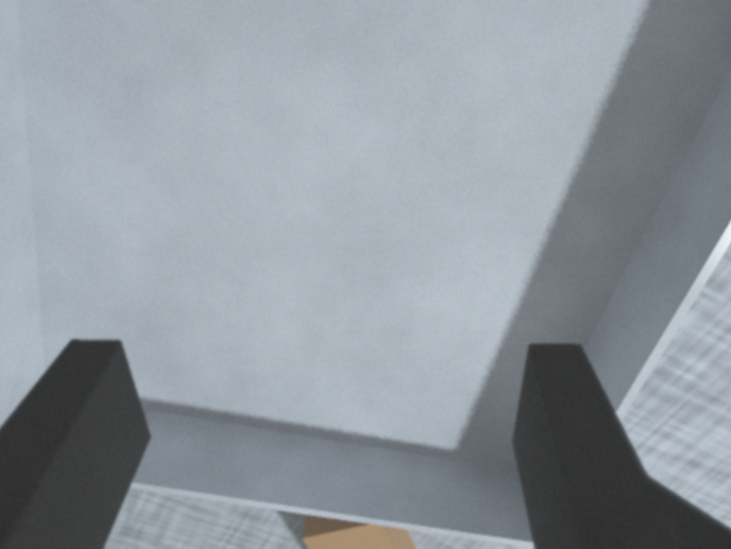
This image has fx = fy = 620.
Identify whichever of the point at [245, 513] and the tray at [357, 217] lies farther from the camera. Reply in plain English.
Between the point at [245, 513] and the tray at [357, 217], the more distant from the lens is the point at [245, 513].
Estimate the camera's range to the point at [372, 223]. Reply in plain English.
In camera coordinates, the point at [372, 223] has a depth of 228 mm.
From this vantage point, how far off is the point at [602, 199]? Reply in plain English.
The depth of the point at [602, 199] is 220 mm.
dist the tray at [357, 217] to the point at [641, 449]? Reply in plain English.
The distance of the tray at [357, 217] from the point at [641, 449] is about 184 mm.
